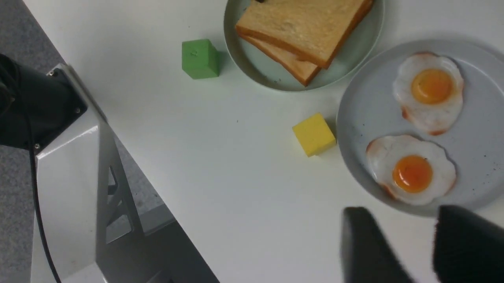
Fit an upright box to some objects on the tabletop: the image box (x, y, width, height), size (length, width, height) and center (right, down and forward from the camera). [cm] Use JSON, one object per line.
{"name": "green cube", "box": [182, 39, 37, 40], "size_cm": [4.0, 3.9, 3.7], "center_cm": [-6.1, -10.0, 45.2]}

